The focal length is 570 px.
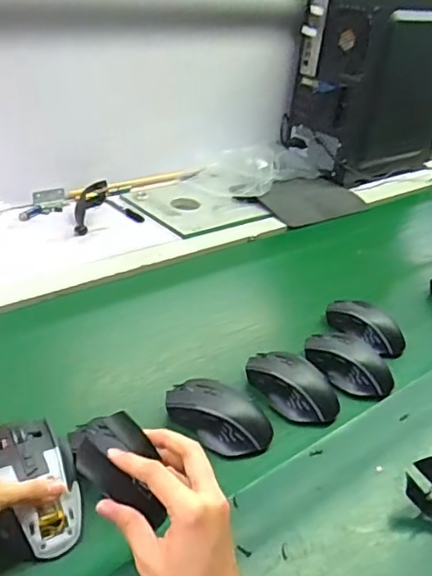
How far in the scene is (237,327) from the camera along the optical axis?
778mm

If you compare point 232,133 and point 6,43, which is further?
point 232,133

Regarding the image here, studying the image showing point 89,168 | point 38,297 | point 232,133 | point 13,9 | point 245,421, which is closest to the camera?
point 245,421

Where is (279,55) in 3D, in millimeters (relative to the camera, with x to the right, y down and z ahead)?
(130, -476, 1179)

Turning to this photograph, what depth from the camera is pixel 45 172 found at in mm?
1011

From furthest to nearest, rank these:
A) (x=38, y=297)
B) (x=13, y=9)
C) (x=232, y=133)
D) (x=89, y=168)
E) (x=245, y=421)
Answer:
1. (x=232, y=133)
2. (x=89, y=168)
3. (x=13, y=9)
4. (x=38, y=297)
5. (x=245, y=421)

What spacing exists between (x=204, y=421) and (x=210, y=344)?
176mm

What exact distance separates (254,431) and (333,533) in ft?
0.414

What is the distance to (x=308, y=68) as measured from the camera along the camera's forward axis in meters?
1.215

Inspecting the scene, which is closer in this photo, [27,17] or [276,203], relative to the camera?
[27,17]

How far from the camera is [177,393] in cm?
60.6

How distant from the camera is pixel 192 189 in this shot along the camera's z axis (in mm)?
1118

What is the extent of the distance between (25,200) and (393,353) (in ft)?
2.187

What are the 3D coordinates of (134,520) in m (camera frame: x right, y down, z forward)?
(-0.057, 0.164, 0.394)

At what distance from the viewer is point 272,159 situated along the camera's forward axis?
1170 mm

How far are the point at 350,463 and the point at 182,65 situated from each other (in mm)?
786

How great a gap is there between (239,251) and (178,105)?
32.2cm

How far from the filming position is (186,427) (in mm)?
584

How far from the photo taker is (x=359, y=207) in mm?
1166

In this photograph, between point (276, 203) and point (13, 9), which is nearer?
point (13, 9)

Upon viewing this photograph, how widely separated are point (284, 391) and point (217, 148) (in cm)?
69.0

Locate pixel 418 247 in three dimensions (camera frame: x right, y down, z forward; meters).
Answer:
(0.486, -0.097, 1.362)

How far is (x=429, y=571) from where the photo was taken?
466mm
